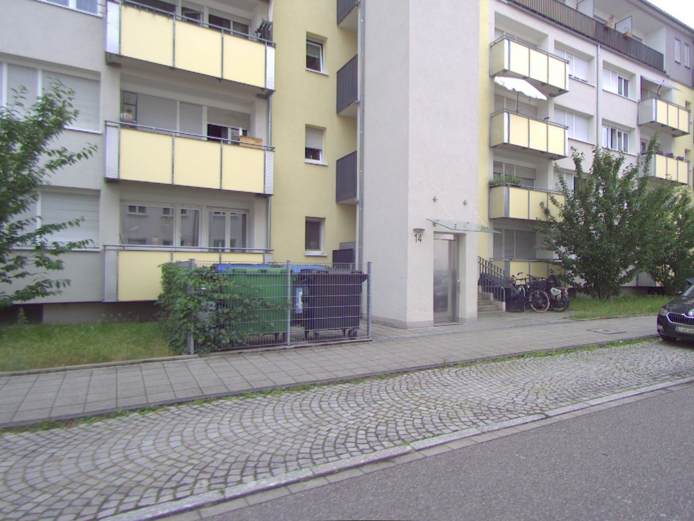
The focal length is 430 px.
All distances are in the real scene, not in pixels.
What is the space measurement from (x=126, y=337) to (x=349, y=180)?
7.16 m

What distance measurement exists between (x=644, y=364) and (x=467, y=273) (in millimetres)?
4709

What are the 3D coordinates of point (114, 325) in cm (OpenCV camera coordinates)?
(-501, 136, 951)

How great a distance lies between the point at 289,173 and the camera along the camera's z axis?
42.9 feet

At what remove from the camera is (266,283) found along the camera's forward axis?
7.72 m

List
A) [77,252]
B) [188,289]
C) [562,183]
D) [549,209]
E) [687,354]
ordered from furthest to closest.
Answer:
[549,209], [562,183], [77,252], [687,354], [188,289]

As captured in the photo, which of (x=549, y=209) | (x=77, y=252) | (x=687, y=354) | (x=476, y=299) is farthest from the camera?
(x=549, y=209)

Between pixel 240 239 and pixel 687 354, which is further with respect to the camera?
pixel 240 239

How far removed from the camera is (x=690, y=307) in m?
8.29

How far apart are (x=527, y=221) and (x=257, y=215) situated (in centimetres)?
1178

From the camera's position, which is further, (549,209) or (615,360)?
(549,209)

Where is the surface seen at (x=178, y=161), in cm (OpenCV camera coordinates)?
(-417, -237, 1089)

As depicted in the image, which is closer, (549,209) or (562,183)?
(562,183)

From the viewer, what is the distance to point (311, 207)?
1341 cm

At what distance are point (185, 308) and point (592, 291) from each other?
15.2m

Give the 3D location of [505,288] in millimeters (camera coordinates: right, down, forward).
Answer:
(5124, 874, 13580)

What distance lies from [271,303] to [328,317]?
1.11 m

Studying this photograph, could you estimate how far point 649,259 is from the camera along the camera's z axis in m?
18.6

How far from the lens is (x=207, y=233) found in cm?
1281

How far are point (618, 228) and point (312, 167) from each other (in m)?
12.6

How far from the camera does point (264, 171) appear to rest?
11.9 metres

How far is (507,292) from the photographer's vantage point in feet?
44.1

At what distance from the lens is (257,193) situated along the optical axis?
12.2 metres
